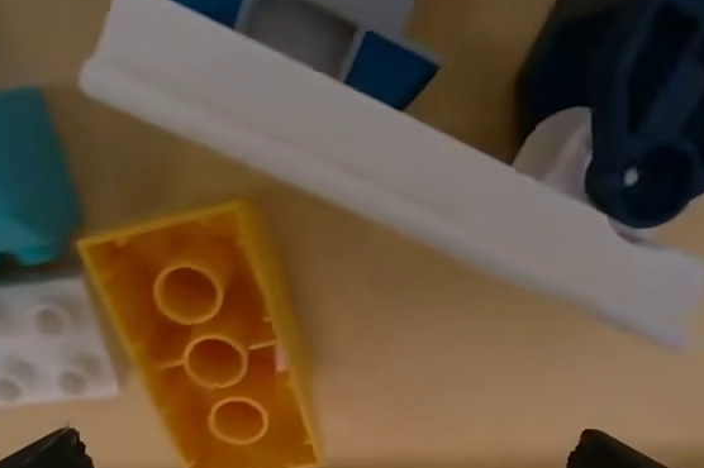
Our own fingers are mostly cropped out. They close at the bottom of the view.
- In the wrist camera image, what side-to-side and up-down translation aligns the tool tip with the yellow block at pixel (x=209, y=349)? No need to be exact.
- 26 mm to the left, 9 mm up
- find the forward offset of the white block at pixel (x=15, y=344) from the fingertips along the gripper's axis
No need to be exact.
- Roughly 30 mm
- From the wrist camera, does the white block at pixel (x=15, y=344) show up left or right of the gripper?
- Left
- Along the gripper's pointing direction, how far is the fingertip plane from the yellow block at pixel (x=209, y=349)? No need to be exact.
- Roughly 24 mm
